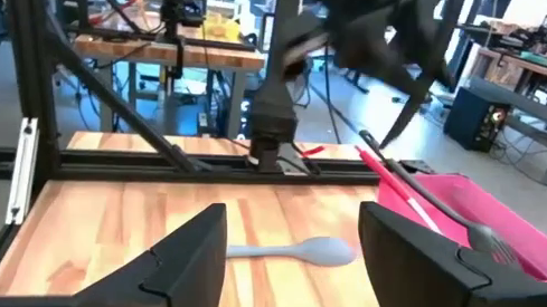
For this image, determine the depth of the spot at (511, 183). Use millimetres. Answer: The distance between the lens and the spot at (511, 183) is 2807mm.
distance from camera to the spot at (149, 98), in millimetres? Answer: Relative to the camera, the spot at (149, 98) sits at a depth of 2781mm.
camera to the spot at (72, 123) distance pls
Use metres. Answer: The spot at (72, 123) has a depth from the camera of 2.395m.
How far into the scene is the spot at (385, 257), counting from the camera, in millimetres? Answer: The depth of the spot at (385, 257) is 89mm.
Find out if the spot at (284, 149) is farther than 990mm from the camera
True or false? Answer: false
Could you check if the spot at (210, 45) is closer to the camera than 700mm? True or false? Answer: false
